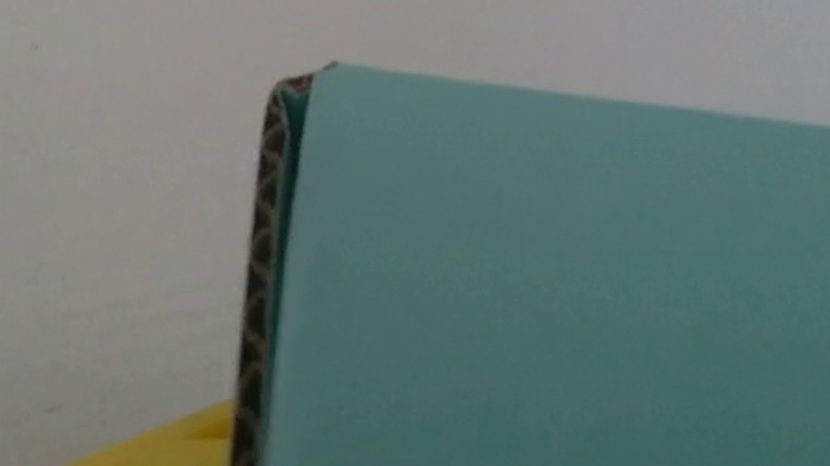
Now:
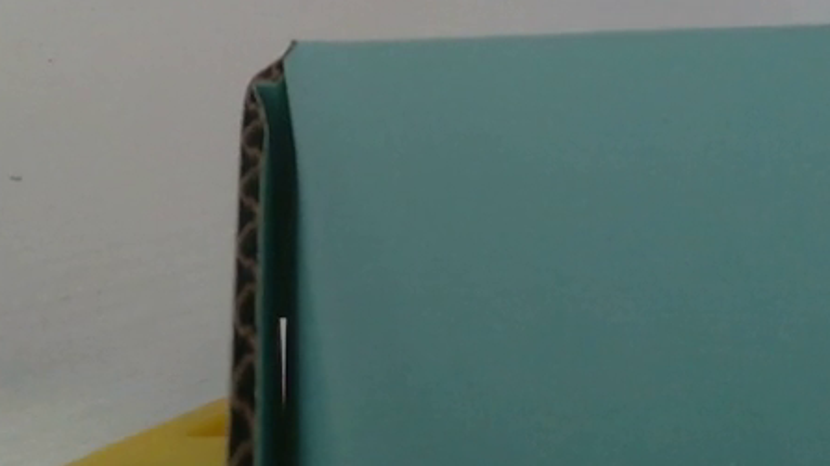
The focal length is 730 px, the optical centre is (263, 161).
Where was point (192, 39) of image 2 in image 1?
[234, 25]
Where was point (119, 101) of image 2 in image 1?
[136, 107]
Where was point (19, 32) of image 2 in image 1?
out of view
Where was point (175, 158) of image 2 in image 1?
[214, 192]
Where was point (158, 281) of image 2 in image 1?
[192, 375]
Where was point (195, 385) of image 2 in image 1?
out of view
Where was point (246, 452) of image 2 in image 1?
on the gripper
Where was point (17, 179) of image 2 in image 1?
out of view
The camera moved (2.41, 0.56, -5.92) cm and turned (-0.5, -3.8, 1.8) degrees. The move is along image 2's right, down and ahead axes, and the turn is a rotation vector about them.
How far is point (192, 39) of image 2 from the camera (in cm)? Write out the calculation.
In image 1: (234, 25)
Lens distortion: small
With the camera's turn undone = (234, 25) rotated by (0.5, 3.8, -1.8) degrees = (278, 19)
Shift in x = 278 − 192 = 86 px
Pixels from centre = 278 − 263 = 15 px
Depth = (focal length × move right − pixels from centre × move ahead) ÷ shift = (730 × 2.41 − 15 × (-5.92)) ÷ 86 = (1759.3 − (-88.8)) ÷ 86 = 1848.1 ÷ 86 = 21.5 cm
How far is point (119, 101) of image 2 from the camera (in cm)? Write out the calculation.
In image 1: (136, 107)
Lens distortion: small
With the camera's turn undone = (136, 107) rotated by (0.5, 3.8, -1.8) degrees = (184, 104)
Shift in x = 184 − 119 = 65 px
Pixels from centre = 184 − 263 = -79 px
Depth = (focal length × move right − pixels from centre × move ahead) ÷ shift = (730 × 2.41 − (-79) × (-5.92)) ÷ 65 = (1759.3 − 467.68) ÷ 65 = 1291.62 ÷ 65 = 19.9 cm
